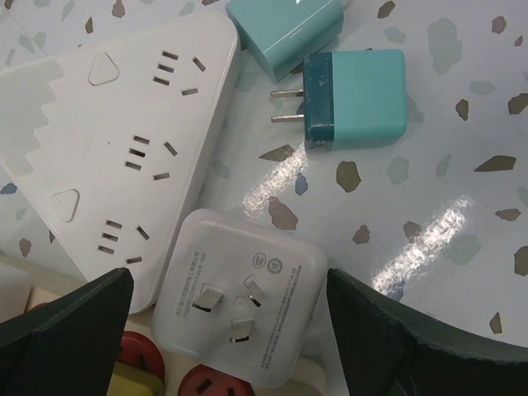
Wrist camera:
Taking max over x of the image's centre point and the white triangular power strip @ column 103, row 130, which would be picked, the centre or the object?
the centre

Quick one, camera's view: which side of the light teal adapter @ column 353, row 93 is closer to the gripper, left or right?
left

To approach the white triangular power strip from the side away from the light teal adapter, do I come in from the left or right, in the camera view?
left

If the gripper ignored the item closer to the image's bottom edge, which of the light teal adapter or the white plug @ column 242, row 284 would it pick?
the light teal adapter

